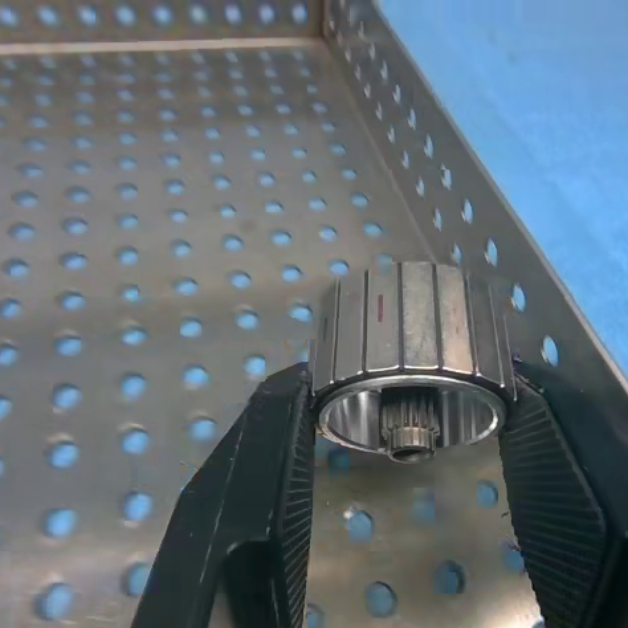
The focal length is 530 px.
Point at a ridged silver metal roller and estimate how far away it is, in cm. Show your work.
Position in the image: (410, 347)
Edges: (313, 376), (507, 347)
Size in pixels = sqrt((507 - 313)**2 + (376 - 347)**2) = 196 px
Real size ~ 3.3 cm
Distance = focal length * real size / size in pixels = 530 * 3.3 / 196 = 8.9 cm
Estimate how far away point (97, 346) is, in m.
0.137
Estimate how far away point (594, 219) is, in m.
0.196
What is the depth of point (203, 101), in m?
0.205
